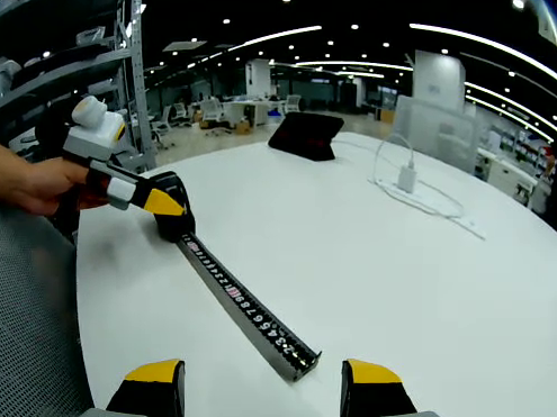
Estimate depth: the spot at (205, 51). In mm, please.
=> Approximately 4797 millimeters
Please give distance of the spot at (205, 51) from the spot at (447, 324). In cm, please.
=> Approximately 647.4 centimeters
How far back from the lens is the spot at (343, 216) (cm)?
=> Approximately 33.6 centimeters
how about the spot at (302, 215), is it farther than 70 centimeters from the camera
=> No
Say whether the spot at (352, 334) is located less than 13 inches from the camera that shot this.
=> Yes
